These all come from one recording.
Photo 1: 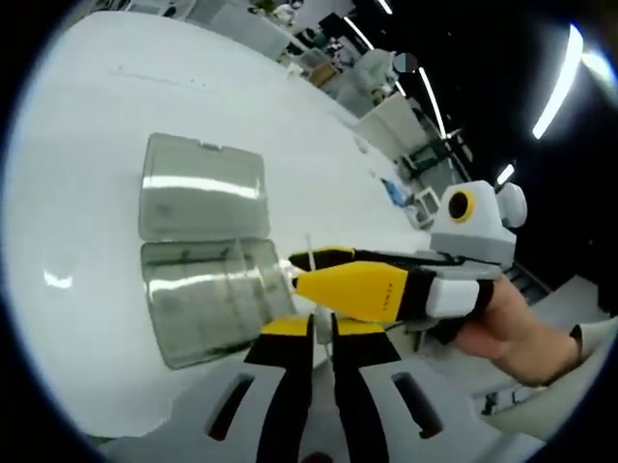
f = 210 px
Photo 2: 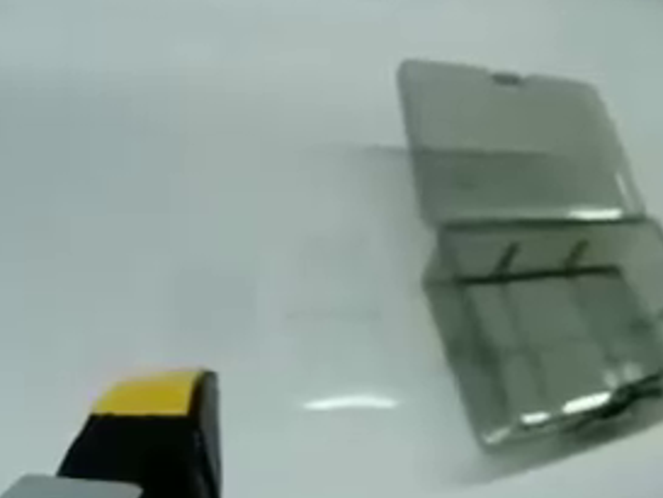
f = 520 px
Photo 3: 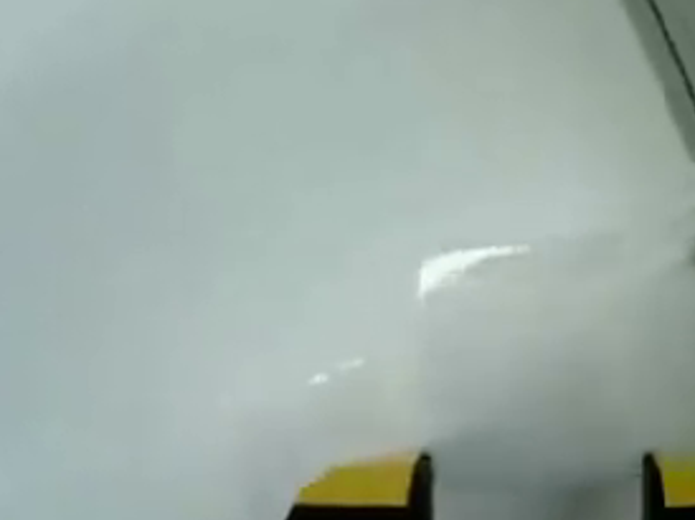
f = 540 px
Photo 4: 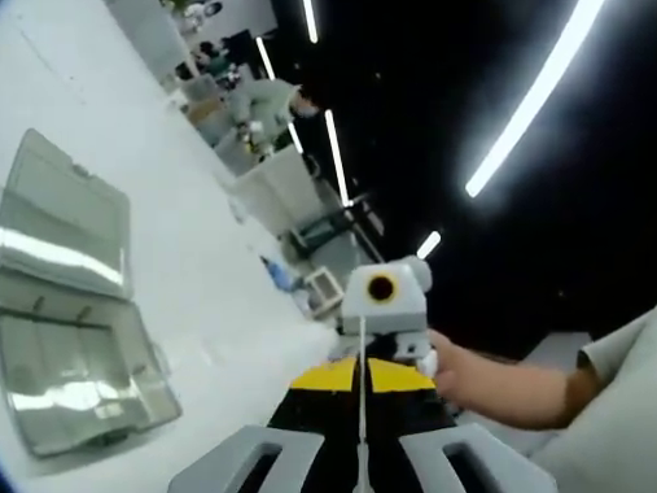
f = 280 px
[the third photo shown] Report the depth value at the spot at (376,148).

Roughly 0.157 m.

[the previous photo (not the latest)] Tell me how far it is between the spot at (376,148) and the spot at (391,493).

Roughly 0.098 m.

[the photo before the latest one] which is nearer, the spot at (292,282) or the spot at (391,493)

The spot at (391,493).

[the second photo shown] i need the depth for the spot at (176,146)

Roughly 0.340 m.

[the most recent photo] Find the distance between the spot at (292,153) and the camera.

Roughly 1.215 m.

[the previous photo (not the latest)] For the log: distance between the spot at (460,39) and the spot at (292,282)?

Roughly 0.089 m.

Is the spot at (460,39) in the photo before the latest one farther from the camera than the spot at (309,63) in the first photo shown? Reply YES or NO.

NO.

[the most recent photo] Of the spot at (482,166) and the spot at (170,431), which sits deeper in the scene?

The spot at (482,166).

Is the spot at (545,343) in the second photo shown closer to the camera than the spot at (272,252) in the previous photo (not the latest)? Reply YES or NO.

NO.

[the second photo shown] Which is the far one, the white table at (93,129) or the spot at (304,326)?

The white table at (93,129).

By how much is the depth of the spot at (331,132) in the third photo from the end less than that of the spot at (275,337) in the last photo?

0.313 m.

